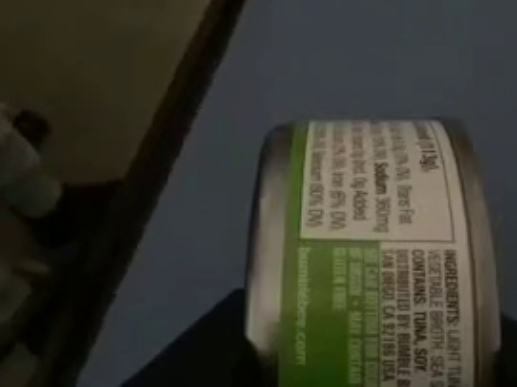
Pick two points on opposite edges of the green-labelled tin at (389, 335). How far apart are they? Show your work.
Real size ≈ 3.3 cm
Edge pixels: (246, 333), (498, 337)
Apparent size = sqrt((498 - 246)^2 + (337 - 333)^2) = 252 px
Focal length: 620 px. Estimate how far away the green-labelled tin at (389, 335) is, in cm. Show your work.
Depth = focal length * real size / apparent size = 620 * 3.3 / 252 = 8.1 cm
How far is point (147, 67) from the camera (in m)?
1.248
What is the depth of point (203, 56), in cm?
21.4
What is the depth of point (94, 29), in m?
1.329
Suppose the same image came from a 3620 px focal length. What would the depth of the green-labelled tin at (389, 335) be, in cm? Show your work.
Depth = focal length * real size / apparent size = 3620 * 3.3 / 252 = 47.4 cm
